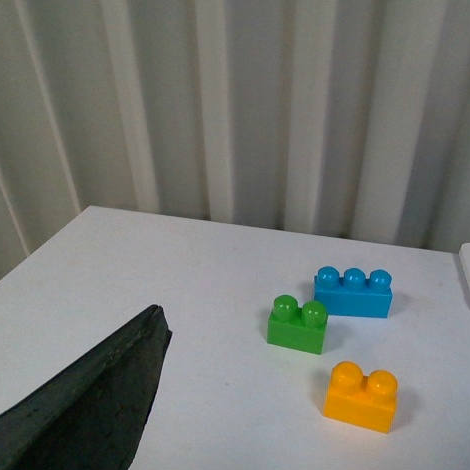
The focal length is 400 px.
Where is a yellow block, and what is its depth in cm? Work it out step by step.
Location: (361, 397)
Edges: (328, 388), (396, 405)
Apparent span = √((396 - 328)² + (405 - 388)²) = 70 px
Actual span ≈ 6.2 cm
Depth = focal length · actual span / apparent span = 400 · 6.2 / 70 = 35.4 cm
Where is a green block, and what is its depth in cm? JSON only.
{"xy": [298, 324], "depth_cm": 43.6}
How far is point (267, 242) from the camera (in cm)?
65.7
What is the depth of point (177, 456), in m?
0.347
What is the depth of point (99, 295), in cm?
51.9
